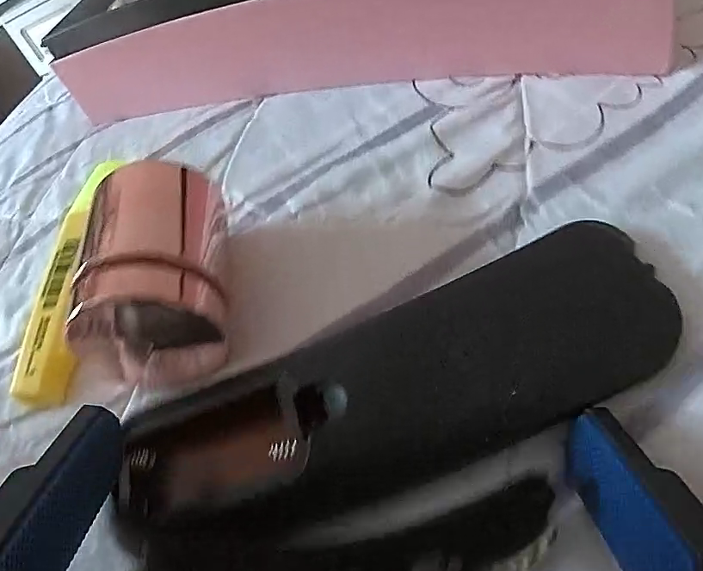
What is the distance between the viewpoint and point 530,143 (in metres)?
0.16

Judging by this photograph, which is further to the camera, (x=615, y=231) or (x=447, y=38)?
(x=447, y=38)

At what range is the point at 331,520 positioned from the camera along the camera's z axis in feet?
0.34

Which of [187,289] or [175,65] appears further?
[175,65]

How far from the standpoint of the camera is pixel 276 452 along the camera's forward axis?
0.370ft

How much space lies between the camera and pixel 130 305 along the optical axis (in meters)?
0.12

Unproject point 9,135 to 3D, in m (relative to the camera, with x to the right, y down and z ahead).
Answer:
(-0.224, -0.096, 0.285)

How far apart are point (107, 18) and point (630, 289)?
23.0 centimetres

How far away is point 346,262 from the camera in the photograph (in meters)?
0.15

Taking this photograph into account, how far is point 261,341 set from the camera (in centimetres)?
14.5

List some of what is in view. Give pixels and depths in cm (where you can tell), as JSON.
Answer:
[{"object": "can", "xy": [154, 276], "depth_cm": 12.2}, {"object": "highlighter", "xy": [55, 310]}]

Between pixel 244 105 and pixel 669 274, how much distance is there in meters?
0.18

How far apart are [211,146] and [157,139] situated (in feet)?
0.12

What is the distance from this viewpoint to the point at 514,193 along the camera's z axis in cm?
14.9

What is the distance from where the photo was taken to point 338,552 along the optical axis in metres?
0.10

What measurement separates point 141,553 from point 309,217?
11.0 centimetres

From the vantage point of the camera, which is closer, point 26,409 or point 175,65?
point 26,409

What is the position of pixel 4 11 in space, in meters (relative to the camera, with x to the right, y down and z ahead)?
(-0.778, -0.606, 0.885)
